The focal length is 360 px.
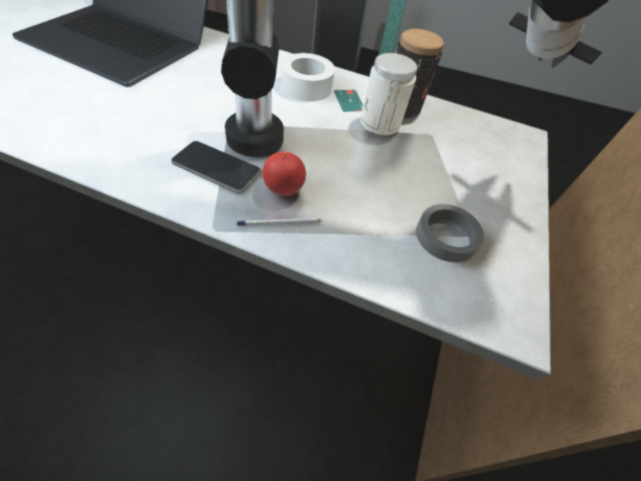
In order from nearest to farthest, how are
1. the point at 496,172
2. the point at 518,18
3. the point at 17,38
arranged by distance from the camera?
the point at 518,18 < the point at 496,172 < the point at 17,38

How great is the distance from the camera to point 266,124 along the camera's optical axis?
62.6cm

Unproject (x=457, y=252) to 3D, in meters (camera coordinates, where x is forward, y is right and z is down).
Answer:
(0.529, 0.203, 0.018)

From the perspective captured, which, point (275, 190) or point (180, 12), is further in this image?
point (180, 12)

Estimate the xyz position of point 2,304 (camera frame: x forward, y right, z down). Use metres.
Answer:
(1.373, -1.223, 0.245)

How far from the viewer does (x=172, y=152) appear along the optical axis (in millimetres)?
630

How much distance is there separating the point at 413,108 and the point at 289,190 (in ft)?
1.212

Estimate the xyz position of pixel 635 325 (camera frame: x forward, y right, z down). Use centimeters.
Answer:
(52.0, 45.9, 12.4)

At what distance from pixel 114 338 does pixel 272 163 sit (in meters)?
1.159

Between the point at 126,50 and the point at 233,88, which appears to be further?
the point at 126,50

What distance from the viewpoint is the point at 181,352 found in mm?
1335

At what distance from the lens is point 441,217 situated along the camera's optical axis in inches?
23.55

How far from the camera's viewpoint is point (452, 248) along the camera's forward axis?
1.746ft

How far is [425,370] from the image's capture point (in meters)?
1.391

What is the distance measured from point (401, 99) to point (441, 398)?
101.3cm

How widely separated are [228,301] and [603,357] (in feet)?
4.064

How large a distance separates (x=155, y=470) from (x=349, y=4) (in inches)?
96.14

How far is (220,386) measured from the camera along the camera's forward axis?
127.8 cm

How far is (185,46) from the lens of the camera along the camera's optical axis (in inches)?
33.00

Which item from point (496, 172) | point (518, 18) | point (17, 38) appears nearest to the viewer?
point (518, 18)

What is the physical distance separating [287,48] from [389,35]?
69.3 centimetres

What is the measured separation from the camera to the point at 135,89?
2.408 ft

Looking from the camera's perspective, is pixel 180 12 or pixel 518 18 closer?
pixel 518 18
